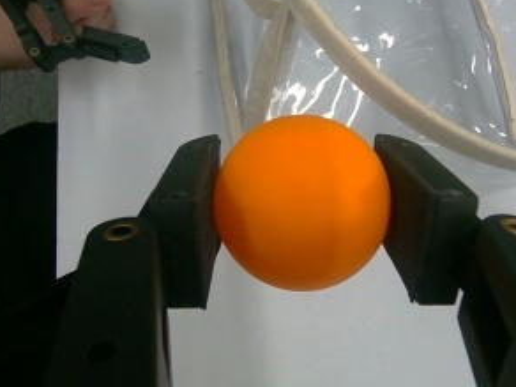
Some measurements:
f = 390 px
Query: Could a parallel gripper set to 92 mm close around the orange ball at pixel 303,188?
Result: Yes
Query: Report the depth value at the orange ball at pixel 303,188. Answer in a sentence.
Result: The orange ball at pixel 303,188 lies at roughly 0.087 m from the camera.
